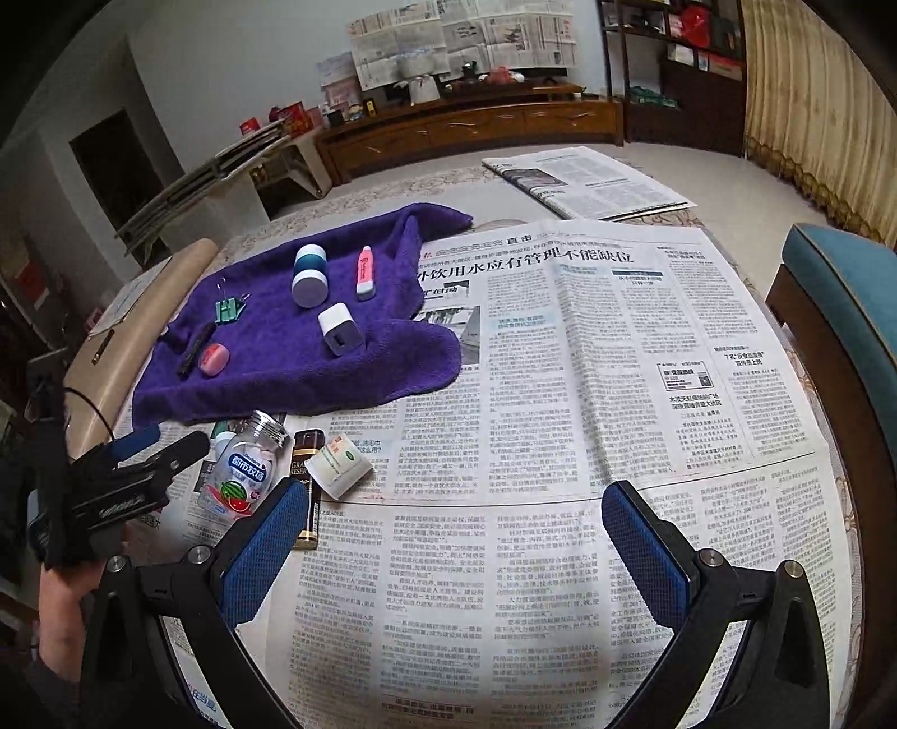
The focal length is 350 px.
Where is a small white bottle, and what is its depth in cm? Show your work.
Pixel: (341, 463)
Edge pixels: (321, 448), (355, 485)
Apparent size = sqrt((355 - 321)^2 + (485 - 448)^2) = 50 px
Physical size ≈ 2.8 cm
Depth = focal length * physical size / apparent size = 350 * 2.8 / 50 = 19.6 cm
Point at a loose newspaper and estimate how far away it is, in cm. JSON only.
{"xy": [583, 183], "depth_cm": 37.6}
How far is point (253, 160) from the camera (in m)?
1.100
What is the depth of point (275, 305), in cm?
33.4
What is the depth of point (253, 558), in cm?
6.8
